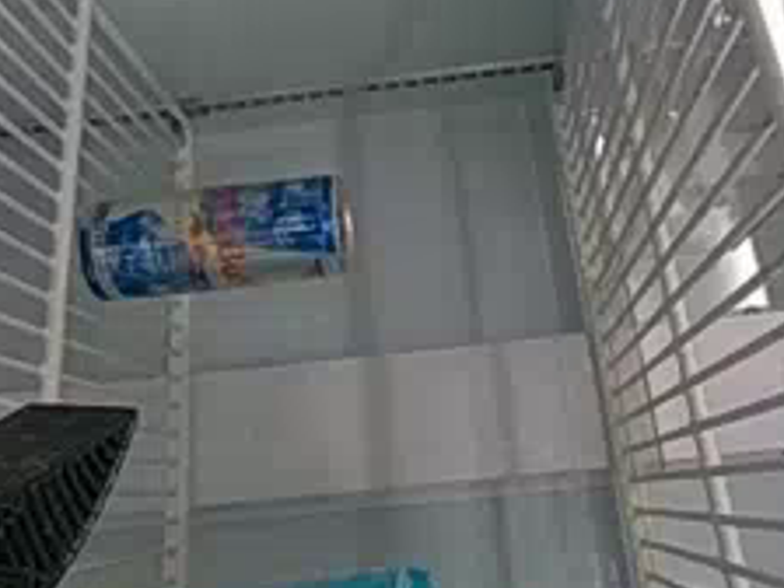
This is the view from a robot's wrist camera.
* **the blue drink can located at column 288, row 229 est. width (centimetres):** 4.7
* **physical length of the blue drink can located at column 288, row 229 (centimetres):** 13.5
